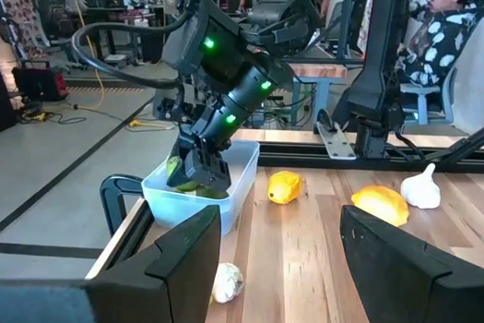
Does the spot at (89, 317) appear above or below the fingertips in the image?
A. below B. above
A.
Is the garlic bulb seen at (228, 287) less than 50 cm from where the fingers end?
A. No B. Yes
B.
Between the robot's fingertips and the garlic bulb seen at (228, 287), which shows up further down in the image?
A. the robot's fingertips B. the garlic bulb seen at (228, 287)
B.
